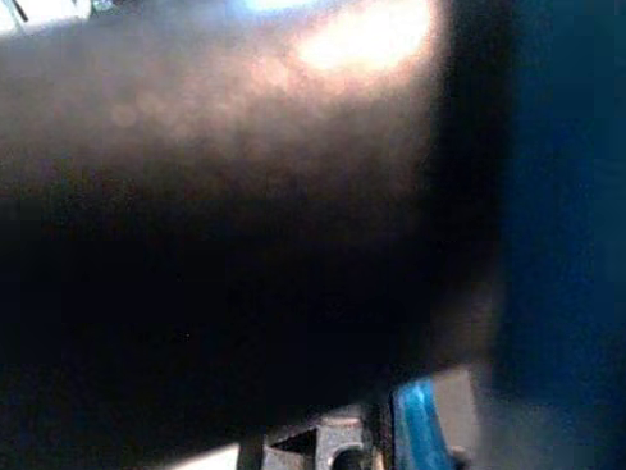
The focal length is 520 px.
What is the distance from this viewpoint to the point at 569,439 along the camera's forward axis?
2.04 inches

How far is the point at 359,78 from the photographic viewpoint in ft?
0.160

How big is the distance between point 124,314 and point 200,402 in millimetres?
15

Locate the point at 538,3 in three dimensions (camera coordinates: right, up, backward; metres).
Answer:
(0.021, 0.022, -0.048)

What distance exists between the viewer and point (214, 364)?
0.176 feet

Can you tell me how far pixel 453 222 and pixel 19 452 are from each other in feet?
0.172

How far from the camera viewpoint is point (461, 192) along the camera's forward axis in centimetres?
5.2

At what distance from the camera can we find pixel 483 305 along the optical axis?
57 millimetres

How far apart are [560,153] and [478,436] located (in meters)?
0.041

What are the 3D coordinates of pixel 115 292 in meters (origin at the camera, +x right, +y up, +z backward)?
(-0.019, -0.005, -0.049)

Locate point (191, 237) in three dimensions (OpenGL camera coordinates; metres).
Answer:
(-0.011, 0.000, -0.048)

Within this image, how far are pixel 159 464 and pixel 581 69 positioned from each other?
62 mm

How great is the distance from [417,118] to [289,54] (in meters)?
0.014

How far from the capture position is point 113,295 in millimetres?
49

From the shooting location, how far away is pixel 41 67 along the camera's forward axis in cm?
5.1

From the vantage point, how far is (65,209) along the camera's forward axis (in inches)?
1.91

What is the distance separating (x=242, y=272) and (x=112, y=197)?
0.014 meters

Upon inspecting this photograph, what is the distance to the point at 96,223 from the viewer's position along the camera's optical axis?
0.160ft
